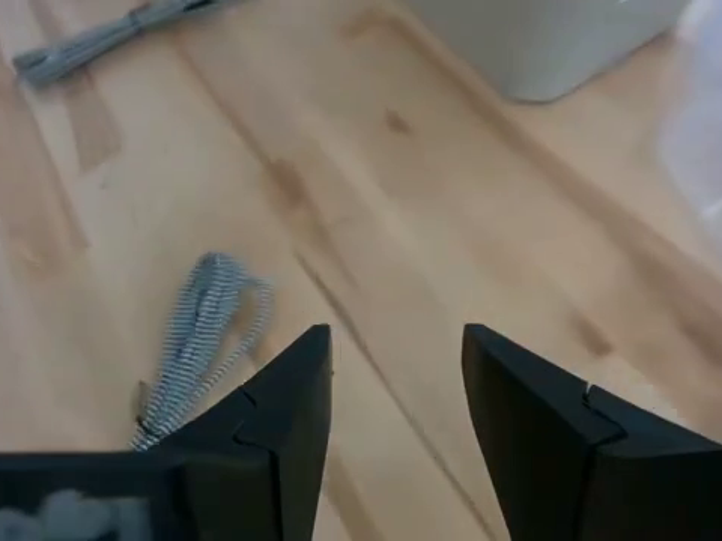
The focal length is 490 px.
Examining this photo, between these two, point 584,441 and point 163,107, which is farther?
point 163,107

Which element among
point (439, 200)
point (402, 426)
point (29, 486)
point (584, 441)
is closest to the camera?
point (29, 486)

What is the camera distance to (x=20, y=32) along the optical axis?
0.34 meters

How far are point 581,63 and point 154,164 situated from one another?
229 mm

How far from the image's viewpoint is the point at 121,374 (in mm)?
227

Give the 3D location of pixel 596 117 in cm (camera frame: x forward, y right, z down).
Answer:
(24.7, 11.9, -7.7)

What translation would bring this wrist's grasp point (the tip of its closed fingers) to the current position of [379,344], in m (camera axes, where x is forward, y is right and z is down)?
(0.107, -0.002, 0.015)

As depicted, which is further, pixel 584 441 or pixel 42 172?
pixel 42 172

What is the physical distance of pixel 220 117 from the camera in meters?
0.28

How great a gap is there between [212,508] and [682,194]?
250 millimetres

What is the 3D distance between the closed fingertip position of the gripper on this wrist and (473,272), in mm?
122

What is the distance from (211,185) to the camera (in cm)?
26.2

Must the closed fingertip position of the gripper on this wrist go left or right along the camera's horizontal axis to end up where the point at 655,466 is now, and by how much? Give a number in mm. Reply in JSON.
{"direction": "right", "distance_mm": 21}

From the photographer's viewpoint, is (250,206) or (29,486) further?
(250,206)

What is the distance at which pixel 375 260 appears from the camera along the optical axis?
232mm

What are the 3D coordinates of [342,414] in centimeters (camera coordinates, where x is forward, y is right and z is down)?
(20.7, -0.8, 6.0)

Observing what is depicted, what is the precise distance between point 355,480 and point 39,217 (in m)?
0.22

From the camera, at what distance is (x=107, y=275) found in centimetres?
24.9

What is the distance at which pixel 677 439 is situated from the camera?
62 millimetres

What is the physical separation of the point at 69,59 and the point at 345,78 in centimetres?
17.8

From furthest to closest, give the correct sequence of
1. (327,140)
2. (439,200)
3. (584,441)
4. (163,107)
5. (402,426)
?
(163,107) > (327,140) > (439,200) > (402,426) > (584,441)

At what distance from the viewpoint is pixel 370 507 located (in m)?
0.19

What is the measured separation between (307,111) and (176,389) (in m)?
0.16

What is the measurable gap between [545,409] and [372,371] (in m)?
0.14

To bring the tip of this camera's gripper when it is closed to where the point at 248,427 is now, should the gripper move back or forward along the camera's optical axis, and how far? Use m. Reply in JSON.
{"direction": "back", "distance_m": 0.046}

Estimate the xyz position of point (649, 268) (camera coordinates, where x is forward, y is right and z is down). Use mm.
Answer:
(213, 126, -1)

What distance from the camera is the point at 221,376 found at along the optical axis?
22.0 cm
